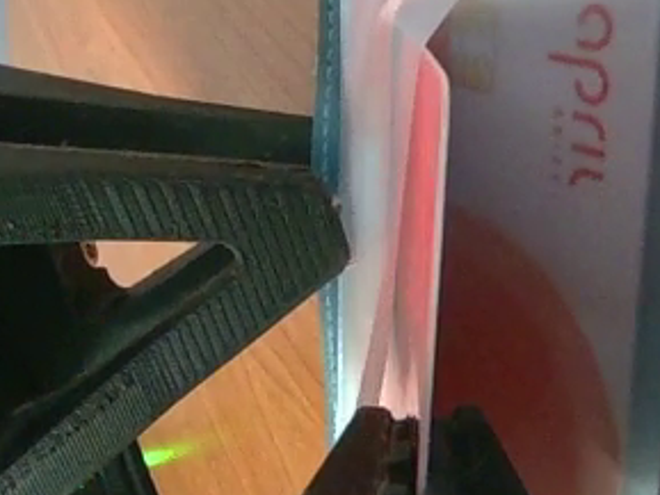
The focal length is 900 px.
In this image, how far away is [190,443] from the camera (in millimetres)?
290

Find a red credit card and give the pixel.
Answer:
[430,211]

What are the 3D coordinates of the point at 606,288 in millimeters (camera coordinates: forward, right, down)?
(96, 30, 4)

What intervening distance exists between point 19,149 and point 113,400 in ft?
0.123

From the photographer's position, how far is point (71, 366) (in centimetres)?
16.1

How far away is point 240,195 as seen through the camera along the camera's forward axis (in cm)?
12.4

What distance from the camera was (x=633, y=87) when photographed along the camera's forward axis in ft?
0.285

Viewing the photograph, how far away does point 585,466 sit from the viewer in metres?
0.105

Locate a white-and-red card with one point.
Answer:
[576, 258]

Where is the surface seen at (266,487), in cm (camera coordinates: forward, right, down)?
(23.1, -1.5, 5.8)

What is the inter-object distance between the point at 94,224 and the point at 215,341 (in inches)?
0.93

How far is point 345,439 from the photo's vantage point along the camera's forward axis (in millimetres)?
84

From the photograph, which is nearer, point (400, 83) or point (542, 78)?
point (542, 78)

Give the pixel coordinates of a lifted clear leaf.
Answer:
[412, 28]

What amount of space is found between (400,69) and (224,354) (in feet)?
0.157

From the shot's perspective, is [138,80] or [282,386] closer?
[282,386]

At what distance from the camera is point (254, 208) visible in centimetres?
12.5

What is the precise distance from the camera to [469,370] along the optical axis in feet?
0.377

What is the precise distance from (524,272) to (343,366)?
0.166ft
